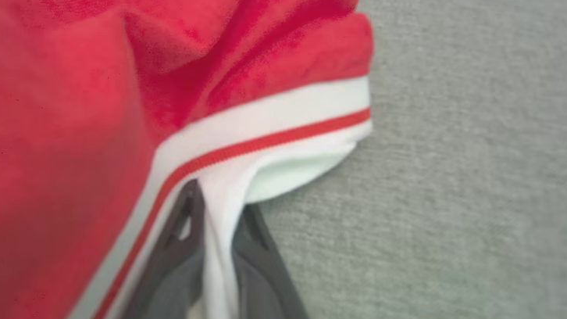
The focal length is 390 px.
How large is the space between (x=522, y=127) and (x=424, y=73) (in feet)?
0.11

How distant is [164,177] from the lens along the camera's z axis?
0.09 meters

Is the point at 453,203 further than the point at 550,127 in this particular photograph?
No

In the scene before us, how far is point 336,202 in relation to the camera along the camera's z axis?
10.1 centimetres

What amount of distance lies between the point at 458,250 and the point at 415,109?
44 mm

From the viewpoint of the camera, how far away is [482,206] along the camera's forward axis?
107 mm

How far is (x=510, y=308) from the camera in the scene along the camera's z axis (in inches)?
3.64

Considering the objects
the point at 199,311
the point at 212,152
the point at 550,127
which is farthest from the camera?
the point at 550,127

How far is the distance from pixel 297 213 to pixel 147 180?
0.126ft

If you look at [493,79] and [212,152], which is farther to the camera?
[493,79]

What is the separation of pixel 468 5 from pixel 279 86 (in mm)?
104

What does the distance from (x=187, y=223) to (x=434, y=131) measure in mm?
77

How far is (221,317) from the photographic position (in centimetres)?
7.3

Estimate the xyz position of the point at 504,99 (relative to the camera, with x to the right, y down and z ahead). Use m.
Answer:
(0.068, -0.019, 0.132)

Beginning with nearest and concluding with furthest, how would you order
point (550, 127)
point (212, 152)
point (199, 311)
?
point (199, 311) < point (212, 152) < point (550, 127)

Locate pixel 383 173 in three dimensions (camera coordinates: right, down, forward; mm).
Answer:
(26, 4, 108)

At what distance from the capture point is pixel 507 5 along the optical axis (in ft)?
0.55

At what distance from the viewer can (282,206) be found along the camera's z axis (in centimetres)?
9.8

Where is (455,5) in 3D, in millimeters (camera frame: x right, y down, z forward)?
(66, -60, 162)

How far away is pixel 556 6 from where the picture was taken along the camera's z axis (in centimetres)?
17.3

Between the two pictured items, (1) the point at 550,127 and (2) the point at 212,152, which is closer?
(2) the point at 212,152

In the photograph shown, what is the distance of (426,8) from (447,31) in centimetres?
1.5

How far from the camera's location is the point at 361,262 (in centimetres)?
9.3
